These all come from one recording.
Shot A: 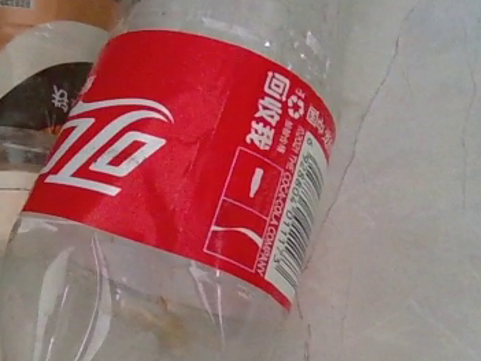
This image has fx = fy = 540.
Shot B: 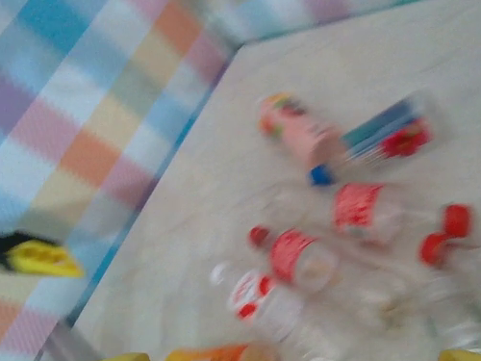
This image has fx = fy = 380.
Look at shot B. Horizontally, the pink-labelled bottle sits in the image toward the right.
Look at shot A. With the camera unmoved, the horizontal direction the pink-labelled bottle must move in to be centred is right.
